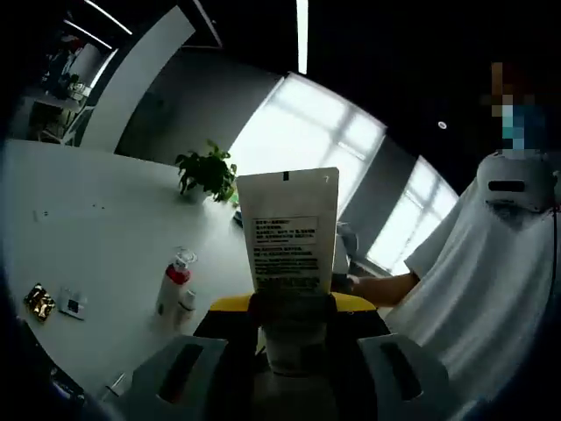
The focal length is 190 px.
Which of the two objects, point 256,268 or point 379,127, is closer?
point 256,268

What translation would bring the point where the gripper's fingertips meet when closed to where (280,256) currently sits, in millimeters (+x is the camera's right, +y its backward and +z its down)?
(0, 28, -26)

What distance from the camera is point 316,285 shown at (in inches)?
3.83

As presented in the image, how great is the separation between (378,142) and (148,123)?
3.827 metres

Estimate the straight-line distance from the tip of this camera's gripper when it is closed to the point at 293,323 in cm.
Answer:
3.1

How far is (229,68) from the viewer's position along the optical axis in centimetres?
231.1

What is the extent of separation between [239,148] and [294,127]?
847 millimetres

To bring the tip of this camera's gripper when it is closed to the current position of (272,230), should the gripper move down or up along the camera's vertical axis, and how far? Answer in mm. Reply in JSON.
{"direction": "up", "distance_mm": 41}

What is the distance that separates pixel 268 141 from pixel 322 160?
794 millimetres

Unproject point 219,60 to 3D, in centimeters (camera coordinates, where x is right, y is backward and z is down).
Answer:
(-112.4, -228.7, -258.3)

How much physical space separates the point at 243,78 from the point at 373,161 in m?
2.365

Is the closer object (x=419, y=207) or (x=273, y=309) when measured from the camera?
(x=273, y=309)

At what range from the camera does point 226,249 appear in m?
0.729

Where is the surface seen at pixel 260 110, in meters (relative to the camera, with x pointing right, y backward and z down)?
(-0.356, -2.468, -1.496)

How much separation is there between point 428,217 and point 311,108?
2561 millimetres

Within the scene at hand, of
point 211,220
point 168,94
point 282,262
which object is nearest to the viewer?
point 282,262

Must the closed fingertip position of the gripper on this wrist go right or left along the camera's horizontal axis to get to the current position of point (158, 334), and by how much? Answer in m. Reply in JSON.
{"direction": "left", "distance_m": 0.228}

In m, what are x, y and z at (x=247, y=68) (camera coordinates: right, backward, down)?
(-0.597, -2.313, -2.281)

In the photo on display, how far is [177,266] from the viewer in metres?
0.252

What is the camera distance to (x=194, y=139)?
96.03 inches

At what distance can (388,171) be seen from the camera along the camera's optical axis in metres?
2.364

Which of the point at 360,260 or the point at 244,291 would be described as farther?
the point at 360,260

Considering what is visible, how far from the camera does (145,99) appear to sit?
90.03 inches

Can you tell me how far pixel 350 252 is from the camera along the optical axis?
0.751ft

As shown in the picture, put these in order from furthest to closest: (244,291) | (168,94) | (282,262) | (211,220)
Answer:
(168,94)
(211,220)
(244,291)
(282,262)

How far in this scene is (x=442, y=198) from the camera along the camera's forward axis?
2.352 meters

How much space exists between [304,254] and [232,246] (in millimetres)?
748
